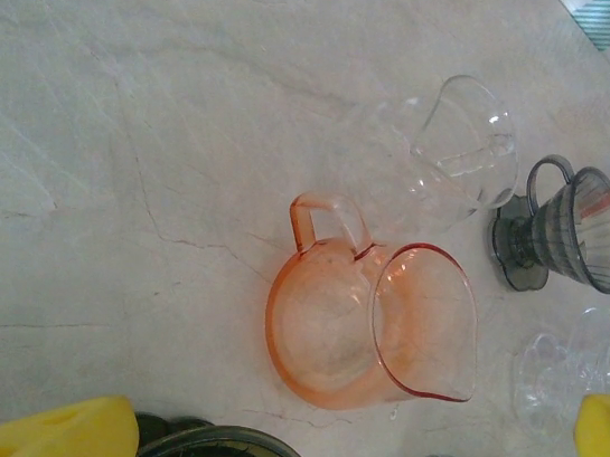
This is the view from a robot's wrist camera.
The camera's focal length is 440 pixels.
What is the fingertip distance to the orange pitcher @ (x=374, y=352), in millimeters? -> roughly 104 millimeters
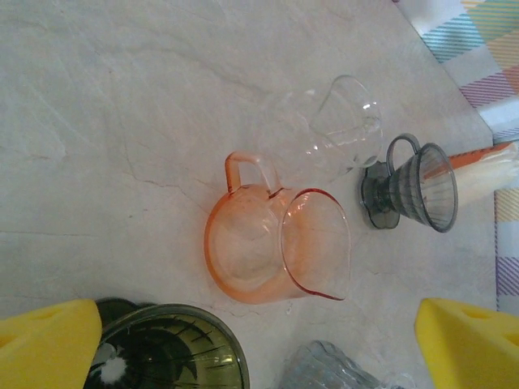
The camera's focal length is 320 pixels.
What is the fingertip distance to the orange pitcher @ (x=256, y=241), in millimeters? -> roughly 205 millimeters
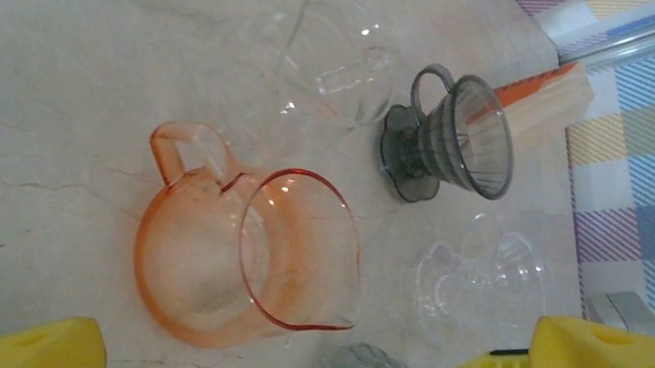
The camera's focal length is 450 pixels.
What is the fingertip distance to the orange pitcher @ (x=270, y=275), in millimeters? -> roughly 209 millimeters
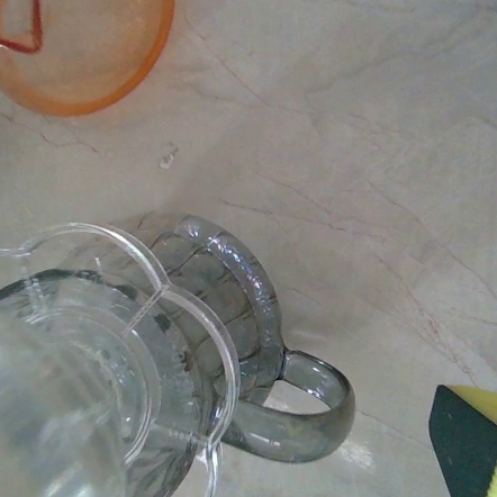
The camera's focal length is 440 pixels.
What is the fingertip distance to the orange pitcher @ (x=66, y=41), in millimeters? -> roughly 206 millimeters
